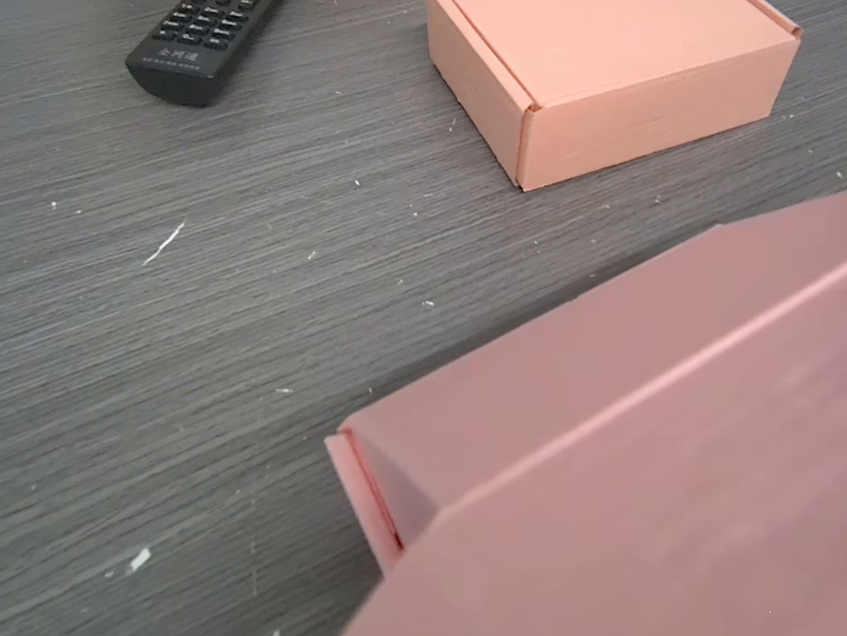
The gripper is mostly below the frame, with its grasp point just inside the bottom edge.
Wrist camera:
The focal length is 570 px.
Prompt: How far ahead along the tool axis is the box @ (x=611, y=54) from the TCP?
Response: It's 8.1 inches.

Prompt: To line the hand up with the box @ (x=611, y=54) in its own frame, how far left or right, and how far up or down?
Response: Go 2.8 inches right and 2.1 inches up.

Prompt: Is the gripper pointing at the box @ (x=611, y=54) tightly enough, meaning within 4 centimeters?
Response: No.

